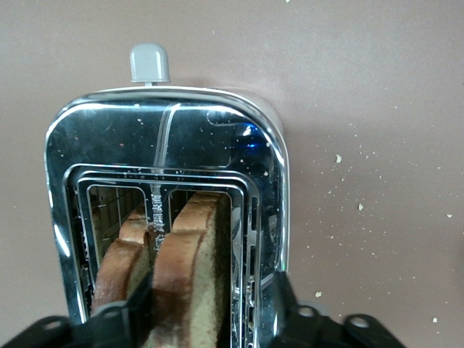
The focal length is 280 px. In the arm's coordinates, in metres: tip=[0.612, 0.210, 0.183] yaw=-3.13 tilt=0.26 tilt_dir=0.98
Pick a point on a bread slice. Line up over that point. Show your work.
Bread slice: pixel (191, 286)
Where the gripper would land: (216, 283)
Gap right in the image ≈ -0.007 m
Gap up in the image ≈ 0.018 m
Image right, in the arm's axes = (cos(yaw), sin(yaw)) = (cos(-3.13), sin(-3.13)) = (-1.000, -0.012)
Image up, in the arm's axes = (-sin(yaw), cos(yaw)) = (0.012, -1.000)
Move = gap right × image right + gap up × image up = -0.007 × (-1.000, -0.012) + 0.018 × (0.012, -1.000) = (0.007, -0.018) m
New position = tip + move = (0.612, 0.210) + (0.007, -0.018) = (0.619, 0.192) m
Length of the move = √(0.007² + (-0.018)²) = 0.019 m
Lined up before moving (within 0.02 m)? 0.019 < 0.02, so yes
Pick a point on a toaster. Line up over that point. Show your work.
Toaster: pixel (152, 144)
Where the gripper would land: (216, 283)
Gap right in the image ≈ -0.034 m
Gap up in the image ≈ 0.080 m
Image right, in the arm's axes = (cos(yaw), sin(yaw)) = (cos(-3.13), sin(-3.13)) = (-1.000, -0.012)
Image up, in the arm's axes = (-sin(yaw), cos(yaw)) = (0.012, -1.000)
Move = gap right × image right + gap up × image up = -0.034 × (-1.000, -0.012) + 0.080 × (0.012, -1.000) = (0.035, -0.080) m
New position = tip + move = (0.612, 0.210) + (0.035, -0.080) = (0.647, 0.130) m
Length of the move = √(0.035² + (-0.080)²) = 0.087 m
Lined up before moving (within 0.02 m)? 0.087 ≥ 0.02, so no
